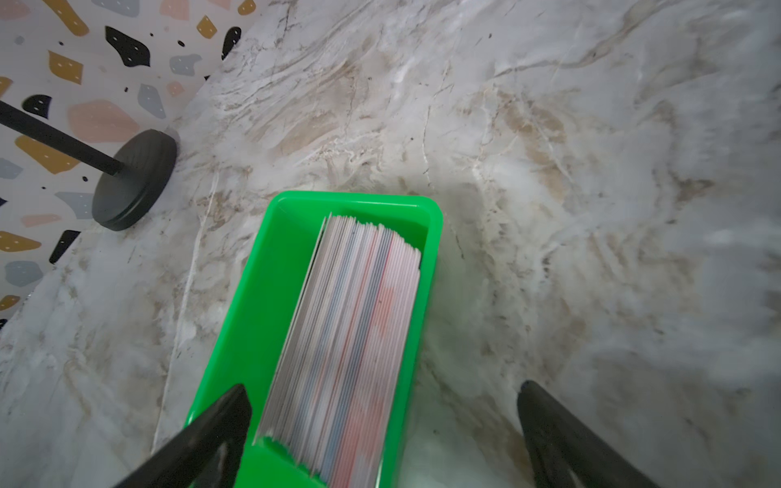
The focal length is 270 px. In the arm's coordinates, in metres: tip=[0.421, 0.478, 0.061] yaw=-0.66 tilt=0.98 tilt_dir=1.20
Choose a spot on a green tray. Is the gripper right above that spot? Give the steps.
Green tray: pixel (248, 348)
Going straight down, the gripper lands at: (417, 396)
Gap right in the image: about -0.076 m
Gap up in the image: about 0.018 m
Image right, in the arm's axes = (cos(yaw), sin(yaw)) = (cos(-0.66), sin(-0.66)) = (0.790, -0.613)
Image up, in the arm's axes = (-sin(yaw), cos(yaw)) = (0.613, 0.790)
Move = gap right * image right + gap up * image up = -0.076 * (0.790, -0.613) + 0.018 * (0.613, 0.790) = (-0.049, 0.061) m
Goal = tip + move = (0.421, 0.478) + (-0.049, 0.061) = (0.372, 0.539) m
Length of the move = sqrt((-0.049)^2 + 0.061^2) = 0.078 m
Lined up (within 0.02 m)? 0.078 >= 0.02, so no
